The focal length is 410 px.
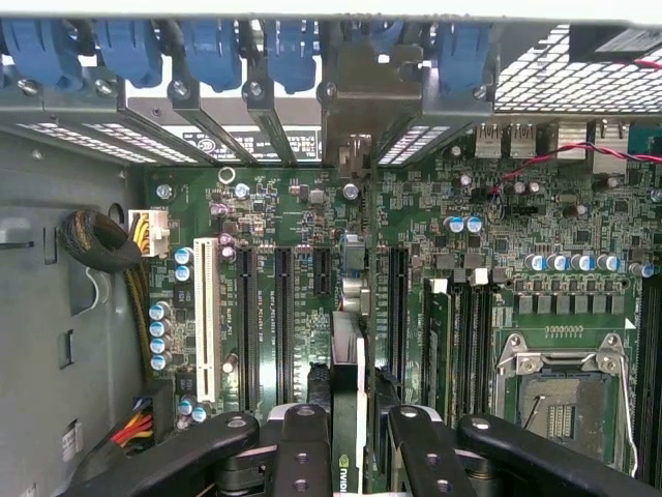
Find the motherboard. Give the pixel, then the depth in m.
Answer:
(300, 207), 0.221 m

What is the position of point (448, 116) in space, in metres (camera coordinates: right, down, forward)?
(0.033, -0.038, 0.114)

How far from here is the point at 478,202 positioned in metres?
0.22

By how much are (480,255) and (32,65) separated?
204 millimetres

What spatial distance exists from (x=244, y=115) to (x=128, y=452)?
16.5 cm

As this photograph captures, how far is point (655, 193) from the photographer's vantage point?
0.22m

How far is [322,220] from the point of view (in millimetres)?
221

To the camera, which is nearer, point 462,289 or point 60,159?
point 60,159

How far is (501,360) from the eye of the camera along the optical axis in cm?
22.7

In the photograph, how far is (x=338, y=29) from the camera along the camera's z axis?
0.336 feet

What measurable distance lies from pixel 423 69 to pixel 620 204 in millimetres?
180

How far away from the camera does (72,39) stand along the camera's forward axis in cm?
10.1

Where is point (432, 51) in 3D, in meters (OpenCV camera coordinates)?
(0.026, -0.052, 0.104)

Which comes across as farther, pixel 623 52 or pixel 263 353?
pixel 263 353

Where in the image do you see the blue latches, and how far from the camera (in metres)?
[212, 52], 0.095 metres

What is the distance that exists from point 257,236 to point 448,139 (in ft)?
0.38

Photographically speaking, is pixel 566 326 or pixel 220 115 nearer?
pixel 220 115

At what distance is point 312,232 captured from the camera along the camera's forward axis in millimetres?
222

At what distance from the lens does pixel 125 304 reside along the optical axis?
0.21 meters
